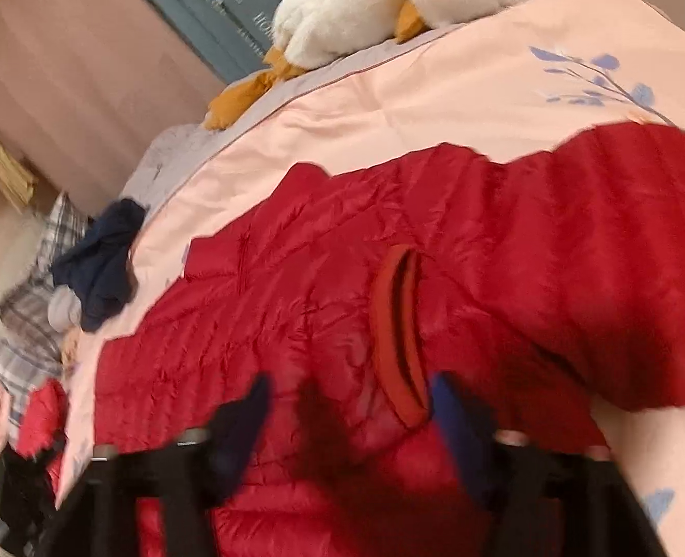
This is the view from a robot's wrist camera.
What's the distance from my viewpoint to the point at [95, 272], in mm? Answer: 504
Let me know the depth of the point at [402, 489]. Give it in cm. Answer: 10.3
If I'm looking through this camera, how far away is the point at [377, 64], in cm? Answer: 34.0
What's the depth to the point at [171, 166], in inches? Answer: 31.2
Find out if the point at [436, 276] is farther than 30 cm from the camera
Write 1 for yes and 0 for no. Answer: 0
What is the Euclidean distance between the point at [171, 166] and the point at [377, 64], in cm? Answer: 70.8
